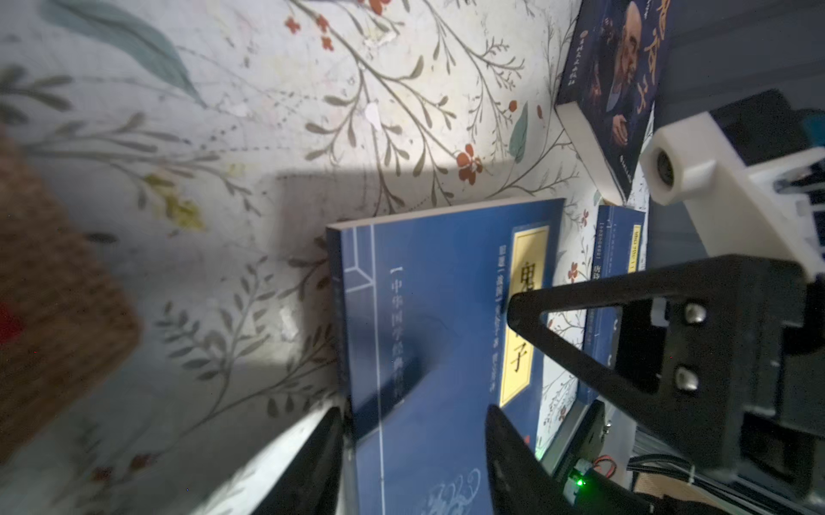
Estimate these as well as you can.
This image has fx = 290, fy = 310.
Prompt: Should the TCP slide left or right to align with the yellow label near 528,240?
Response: Pretty sure it's right.

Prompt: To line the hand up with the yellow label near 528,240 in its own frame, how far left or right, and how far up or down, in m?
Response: Shift 0.056 m right and 0.032 m up.

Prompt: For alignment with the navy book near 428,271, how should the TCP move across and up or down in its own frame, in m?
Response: The gripper should go 0.005 m right and 0.040 m up.

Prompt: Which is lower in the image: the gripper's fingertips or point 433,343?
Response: In the image, the gripper's fingertips appear lower than point 433,343.

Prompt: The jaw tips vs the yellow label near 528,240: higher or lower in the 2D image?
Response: In the 2D image, the jaw tips appear lower than the yellow label near 528,240.

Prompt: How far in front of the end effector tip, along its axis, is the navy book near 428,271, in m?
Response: 0.024 m from the fingertips.

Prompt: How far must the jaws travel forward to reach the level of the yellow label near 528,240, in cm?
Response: The yellow label near 528,240 is 6.4 cm ahead.

